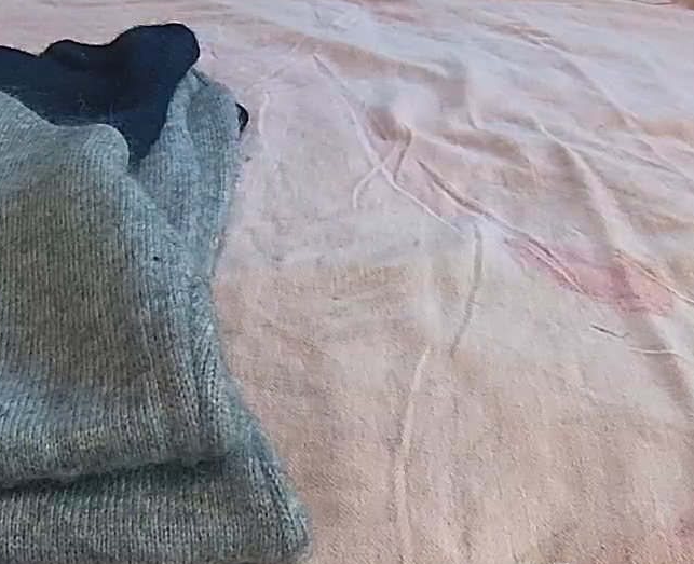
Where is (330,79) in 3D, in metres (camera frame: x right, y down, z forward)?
(-0.006, -0.095, 0.367)

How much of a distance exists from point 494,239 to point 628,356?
0.062 meters

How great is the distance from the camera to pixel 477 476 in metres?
0.165

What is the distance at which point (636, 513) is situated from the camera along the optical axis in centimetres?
15.7

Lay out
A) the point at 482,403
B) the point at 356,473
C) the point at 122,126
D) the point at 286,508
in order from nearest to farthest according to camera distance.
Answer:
the point at 286,508, the point at 356,473, the point at 482,403, the point at 122,126

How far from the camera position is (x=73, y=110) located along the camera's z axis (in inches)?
9.72

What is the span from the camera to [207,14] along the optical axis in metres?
0.459

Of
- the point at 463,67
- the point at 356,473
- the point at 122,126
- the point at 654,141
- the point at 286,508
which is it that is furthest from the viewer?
the point at 463,67

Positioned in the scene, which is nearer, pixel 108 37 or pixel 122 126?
pixel 122 126

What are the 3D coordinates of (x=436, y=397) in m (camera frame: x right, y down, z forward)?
(0.021, 0.026, 0.183)

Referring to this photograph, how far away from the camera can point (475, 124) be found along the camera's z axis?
0.326 metres

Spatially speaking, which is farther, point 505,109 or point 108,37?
point 108,37

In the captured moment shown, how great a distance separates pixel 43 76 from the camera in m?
0.287

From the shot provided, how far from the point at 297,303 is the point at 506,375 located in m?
0.057

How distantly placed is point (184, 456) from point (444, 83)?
27.4cm

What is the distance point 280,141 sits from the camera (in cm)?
30.1

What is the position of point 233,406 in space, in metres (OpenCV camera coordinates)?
(-0.020, 0.021, 0.136)

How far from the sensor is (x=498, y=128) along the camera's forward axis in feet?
1.055

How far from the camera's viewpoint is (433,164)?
0.290 meters

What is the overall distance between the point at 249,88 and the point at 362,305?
17.3cm

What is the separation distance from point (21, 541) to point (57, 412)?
24 millimetres

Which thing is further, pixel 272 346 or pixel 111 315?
pixel 272 346

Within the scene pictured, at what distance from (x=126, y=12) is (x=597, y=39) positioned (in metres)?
0.285
